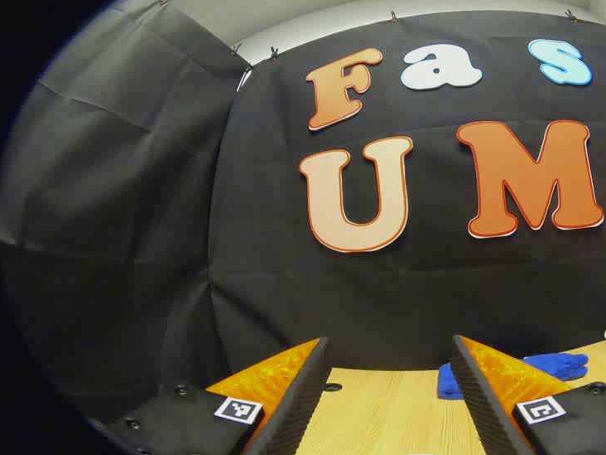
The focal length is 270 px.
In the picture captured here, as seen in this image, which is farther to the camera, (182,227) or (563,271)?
(182,227)

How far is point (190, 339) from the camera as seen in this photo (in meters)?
0.67

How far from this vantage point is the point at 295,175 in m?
0.75

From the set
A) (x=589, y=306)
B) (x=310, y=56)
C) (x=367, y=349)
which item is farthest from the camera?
(x=310, y=56)

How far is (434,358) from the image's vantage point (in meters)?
0.54

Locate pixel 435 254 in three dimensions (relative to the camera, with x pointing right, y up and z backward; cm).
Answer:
(29.8, -7.0, -54.7)

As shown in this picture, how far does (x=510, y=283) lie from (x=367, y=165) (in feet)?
1.60

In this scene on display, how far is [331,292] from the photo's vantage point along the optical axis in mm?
675

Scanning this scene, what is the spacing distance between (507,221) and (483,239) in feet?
0.24

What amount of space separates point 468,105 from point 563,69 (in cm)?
40.1

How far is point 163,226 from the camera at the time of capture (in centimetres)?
66.5

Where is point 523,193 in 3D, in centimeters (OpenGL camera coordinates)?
(47.0, 9.0, -42.5)

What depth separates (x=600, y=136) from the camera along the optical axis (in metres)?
0.30

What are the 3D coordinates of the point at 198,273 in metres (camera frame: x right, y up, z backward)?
(-0.327, -0.152, -0.754)

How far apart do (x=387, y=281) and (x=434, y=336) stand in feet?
0.66

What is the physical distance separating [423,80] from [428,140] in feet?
0.79

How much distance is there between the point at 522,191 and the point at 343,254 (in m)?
0.47

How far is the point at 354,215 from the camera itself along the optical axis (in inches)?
25.99

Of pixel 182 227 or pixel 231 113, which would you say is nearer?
pixel 182 227

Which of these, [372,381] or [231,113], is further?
[231,113]

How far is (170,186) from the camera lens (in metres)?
0.69

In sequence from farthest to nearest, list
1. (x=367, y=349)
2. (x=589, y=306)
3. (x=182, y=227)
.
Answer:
(x=182, y=227) → (x=367, y=349) → (x=589, y=306)

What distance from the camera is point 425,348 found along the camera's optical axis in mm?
556
